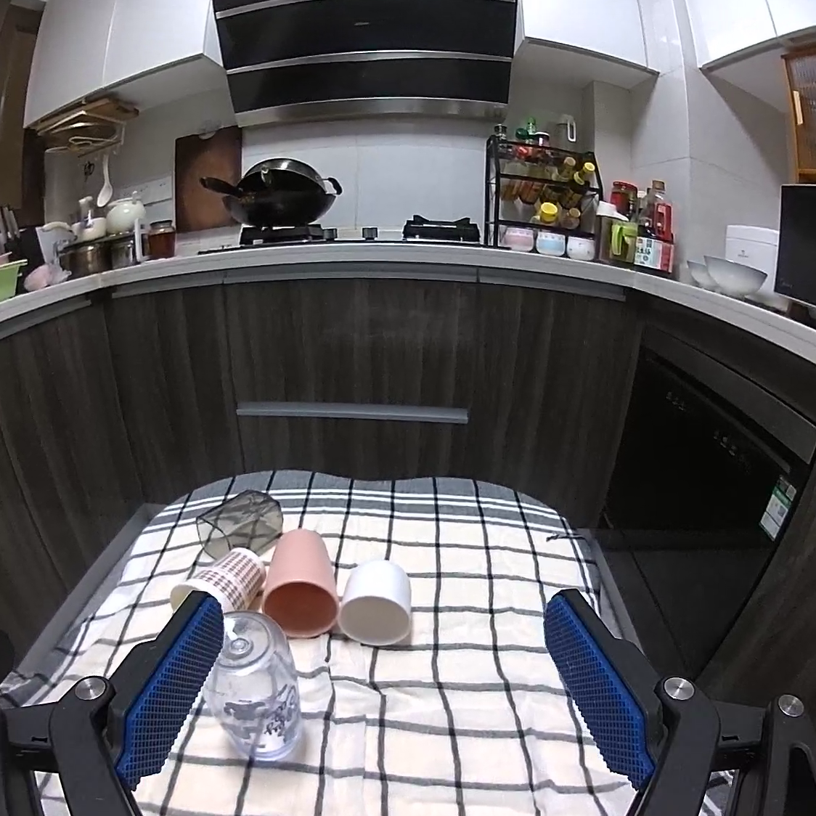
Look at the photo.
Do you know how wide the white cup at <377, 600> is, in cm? 6 cm
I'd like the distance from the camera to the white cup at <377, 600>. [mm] 390 mm
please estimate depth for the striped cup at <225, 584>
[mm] 401 mm
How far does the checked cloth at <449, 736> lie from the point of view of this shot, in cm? 33 cm
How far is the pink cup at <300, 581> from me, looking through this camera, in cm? 39 cm
